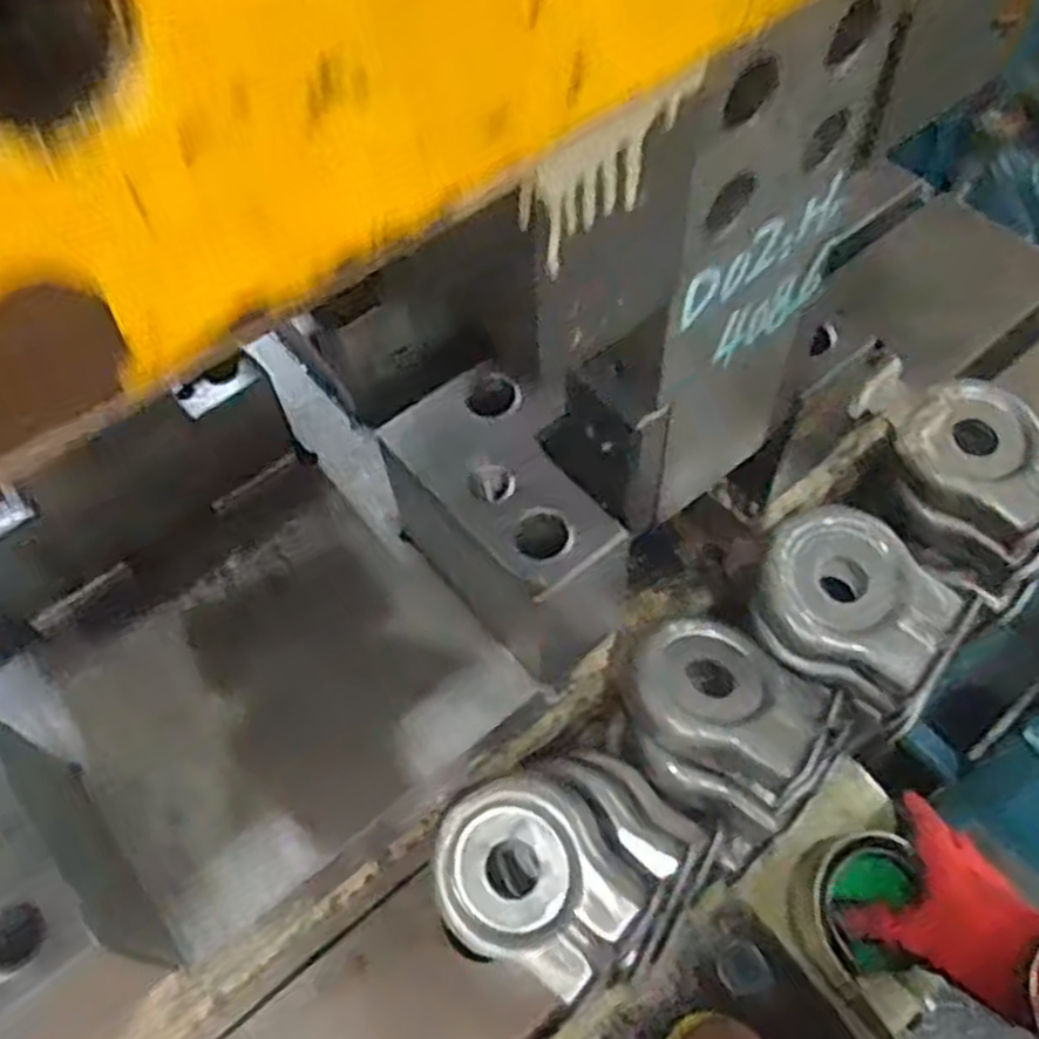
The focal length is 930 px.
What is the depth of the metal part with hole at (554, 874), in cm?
52.9
